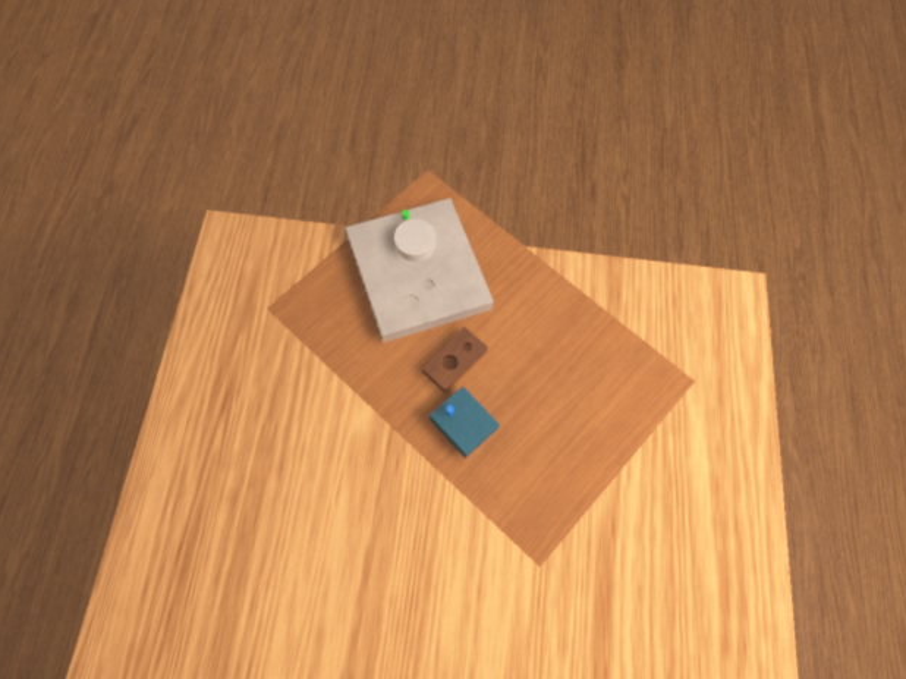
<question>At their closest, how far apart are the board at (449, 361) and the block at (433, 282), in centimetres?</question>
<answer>1.6 cm.</answer>
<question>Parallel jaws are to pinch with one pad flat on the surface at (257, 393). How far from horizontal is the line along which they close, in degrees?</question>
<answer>90 degrees.</answer>
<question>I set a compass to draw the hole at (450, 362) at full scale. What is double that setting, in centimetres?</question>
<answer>1.9 cm.</answer>
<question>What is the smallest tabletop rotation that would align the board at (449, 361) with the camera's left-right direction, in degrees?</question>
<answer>47 degrees.</answer>
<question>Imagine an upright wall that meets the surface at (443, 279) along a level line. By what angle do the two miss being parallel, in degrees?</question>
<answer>90 degrees.</answer>
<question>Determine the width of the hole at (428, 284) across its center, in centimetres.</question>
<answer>1.5 cm.</answer>
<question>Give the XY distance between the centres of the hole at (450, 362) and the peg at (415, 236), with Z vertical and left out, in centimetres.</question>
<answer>16.2 cm.</answer>
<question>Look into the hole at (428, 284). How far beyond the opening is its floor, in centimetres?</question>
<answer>0.4 cm.</answer>
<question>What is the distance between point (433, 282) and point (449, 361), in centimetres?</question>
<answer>10.1 cm.</answer>
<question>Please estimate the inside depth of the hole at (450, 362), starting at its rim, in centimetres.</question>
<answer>1.0 cm.</answer>
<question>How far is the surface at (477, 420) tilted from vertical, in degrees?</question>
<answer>90 degrees.</answer>
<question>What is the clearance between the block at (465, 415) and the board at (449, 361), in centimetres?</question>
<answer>1.2 cm.</answer>
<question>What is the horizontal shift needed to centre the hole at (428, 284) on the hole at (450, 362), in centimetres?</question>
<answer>10.2 cm.</answer>
